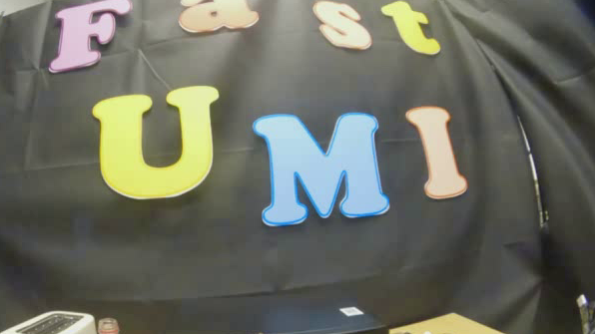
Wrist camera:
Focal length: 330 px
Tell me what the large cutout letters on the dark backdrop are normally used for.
They are normally used as decorations for spelling out words on a wall or display.
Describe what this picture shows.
Colorful cutout letters spelling "Fast UMI" are on a wrinkled dark backdrop, with the tops of a few objects, including a white one and a tan one, visible along the bottom edge.
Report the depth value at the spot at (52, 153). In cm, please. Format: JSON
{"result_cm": 69.5}
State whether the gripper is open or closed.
The gripper's state can't be determined because its jaws aren't clearly visible in the photo.
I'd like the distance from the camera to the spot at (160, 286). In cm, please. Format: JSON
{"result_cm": 69.0}
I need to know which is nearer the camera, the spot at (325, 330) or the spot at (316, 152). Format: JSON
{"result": "spot at (325, 330)"}
